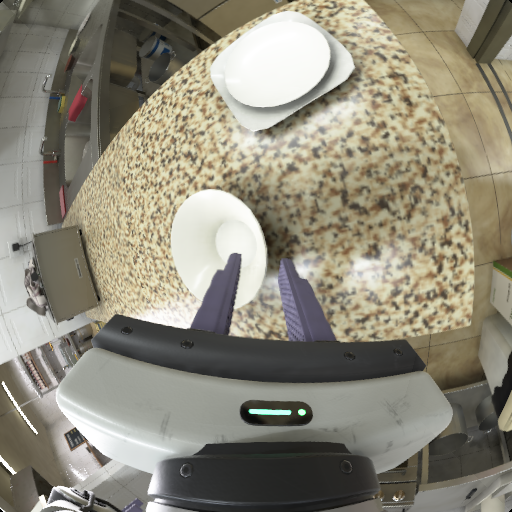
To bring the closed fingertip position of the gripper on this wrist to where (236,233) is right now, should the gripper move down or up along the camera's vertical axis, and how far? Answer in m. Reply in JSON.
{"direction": "up", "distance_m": 0.039}

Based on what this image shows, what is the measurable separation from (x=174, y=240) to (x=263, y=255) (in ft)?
0.404

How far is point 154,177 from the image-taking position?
34.2 cm

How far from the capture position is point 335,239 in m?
0.227

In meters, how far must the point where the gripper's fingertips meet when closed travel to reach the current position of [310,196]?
0.097

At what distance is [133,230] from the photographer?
40.9cm

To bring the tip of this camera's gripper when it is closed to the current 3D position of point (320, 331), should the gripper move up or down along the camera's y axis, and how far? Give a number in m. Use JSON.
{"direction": "down", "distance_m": 0.026}

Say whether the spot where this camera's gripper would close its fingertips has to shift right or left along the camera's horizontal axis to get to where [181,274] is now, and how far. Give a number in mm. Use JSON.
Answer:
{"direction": "left", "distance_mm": 100}

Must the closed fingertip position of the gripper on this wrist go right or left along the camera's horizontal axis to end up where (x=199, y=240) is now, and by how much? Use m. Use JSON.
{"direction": "left", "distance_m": 0.078}

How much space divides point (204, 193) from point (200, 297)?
125mm

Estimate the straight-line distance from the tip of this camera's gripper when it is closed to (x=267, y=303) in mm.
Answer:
97

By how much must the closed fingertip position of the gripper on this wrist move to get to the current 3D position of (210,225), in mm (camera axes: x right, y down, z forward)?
(-62, -50, 65)

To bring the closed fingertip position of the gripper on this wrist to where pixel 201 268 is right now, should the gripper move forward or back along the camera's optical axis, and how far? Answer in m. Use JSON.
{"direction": "forward", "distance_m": 0.070}

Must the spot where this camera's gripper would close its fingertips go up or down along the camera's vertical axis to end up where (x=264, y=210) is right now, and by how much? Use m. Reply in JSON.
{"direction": "up", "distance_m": 0.066}

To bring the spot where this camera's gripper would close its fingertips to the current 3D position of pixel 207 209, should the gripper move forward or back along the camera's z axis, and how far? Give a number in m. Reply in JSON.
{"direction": "forward", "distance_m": 0.041}

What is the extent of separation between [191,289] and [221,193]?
128mm

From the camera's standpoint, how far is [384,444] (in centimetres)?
3.5

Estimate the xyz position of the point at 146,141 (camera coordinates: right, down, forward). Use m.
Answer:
(-0.208, -0.217, 0.336)

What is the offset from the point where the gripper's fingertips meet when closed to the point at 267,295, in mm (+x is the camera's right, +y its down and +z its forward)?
(11, 42, 77)

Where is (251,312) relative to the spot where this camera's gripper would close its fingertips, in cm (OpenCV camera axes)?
(-1.1, 7.0, 9.7)
